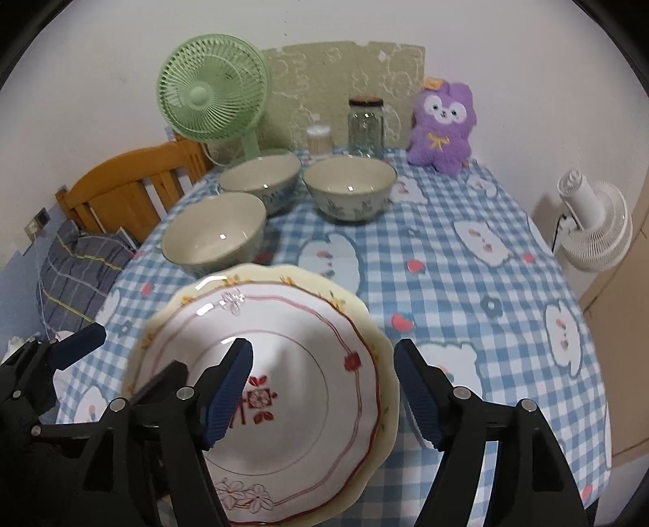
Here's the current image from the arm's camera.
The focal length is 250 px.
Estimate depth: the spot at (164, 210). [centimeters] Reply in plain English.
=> I'd say 72.9cm.
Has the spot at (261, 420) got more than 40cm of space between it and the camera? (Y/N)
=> N.
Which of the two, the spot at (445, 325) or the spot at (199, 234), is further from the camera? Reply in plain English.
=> The spot at (199, 234), it's more distant.
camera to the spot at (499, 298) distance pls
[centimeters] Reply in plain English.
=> It's about 23.6cm away.
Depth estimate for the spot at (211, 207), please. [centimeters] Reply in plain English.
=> Around 28.7cm.
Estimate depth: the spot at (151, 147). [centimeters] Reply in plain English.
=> The camera is 53.9cm from the spot at (151, 147).
